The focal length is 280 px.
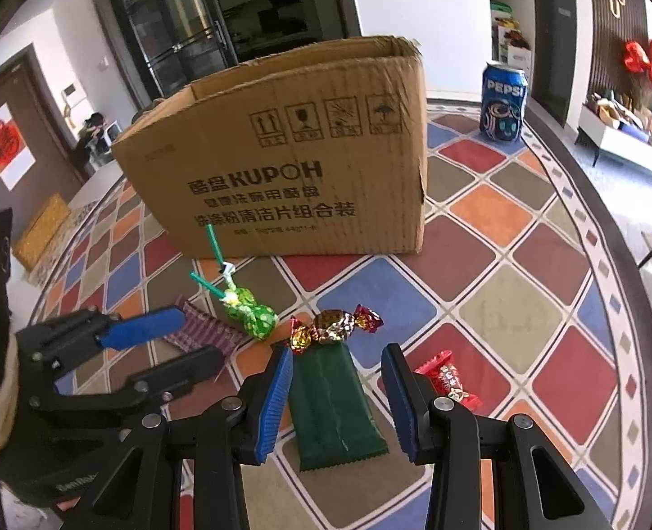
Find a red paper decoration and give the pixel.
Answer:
(4, 147)

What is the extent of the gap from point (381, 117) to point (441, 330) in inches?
5.41

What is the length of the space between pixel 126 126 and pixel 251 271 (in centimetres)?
218.0

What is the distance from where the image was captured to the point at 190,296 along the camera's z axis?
243 mm

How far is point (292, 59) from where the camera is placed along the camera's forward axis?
8.45 inches

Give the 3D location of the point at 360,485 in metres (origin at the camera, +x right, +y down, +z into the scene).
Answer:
(0.019, 0.127, 0.123)

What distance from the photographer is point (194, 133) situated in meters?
0.145

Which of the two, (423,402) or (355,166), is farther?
(355,166)

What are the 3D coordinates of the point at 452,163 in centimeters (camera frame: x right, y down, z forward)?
(14.5, -11.9, 28.2)

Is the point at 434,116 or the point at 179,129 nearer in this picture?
the point at 179,129

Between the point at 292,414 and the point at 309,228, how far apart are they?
0.130m

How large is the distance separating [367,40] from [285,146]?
0.512 ft

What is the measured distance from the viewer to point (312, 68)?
0.360ft

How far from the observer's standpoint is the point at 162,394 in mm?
97

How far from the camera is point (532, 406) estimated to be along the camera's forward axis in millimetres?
122

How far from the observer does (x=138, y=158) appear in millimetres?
163

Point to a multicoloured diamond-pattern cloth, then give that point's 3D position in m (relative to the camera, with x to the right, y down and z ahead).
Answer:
(504, 210), at (0.170, -0.055, 0.223)

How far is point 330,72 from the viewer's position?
0.362 feet
